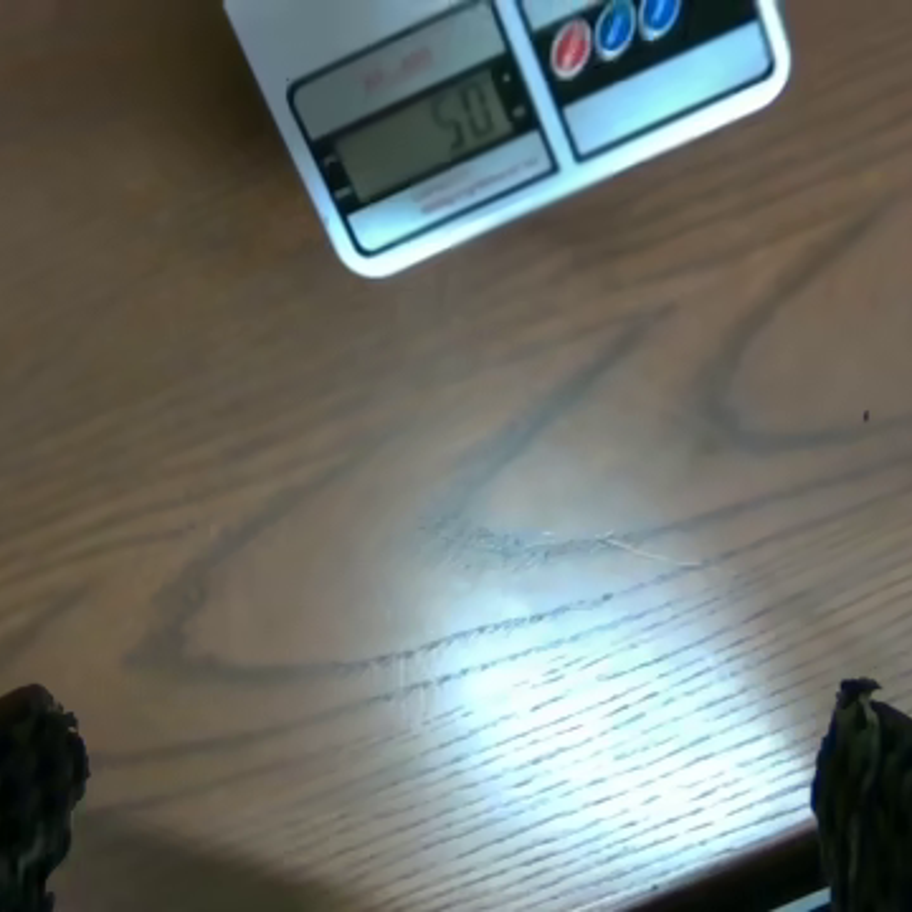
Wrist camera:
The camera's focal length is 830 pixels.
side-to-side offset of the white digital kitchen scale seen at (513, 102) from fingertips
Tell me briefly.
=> 1.7 cm right or so.
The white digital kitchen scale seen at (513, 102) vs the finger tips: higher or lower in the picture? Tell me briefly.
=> In the picture, the white digital kitchen scale seen at (513, 102) appears higher than the finger tips.
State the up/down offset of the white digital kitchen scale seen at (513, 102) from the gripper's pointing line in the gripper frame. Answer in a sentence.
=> Go 5.9 cm up.
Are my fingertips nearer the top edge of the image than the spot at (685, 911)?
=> Yes.
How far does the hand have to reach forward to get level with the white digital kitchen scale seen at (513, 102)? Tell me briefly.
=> About 19.9 cm, forward only.
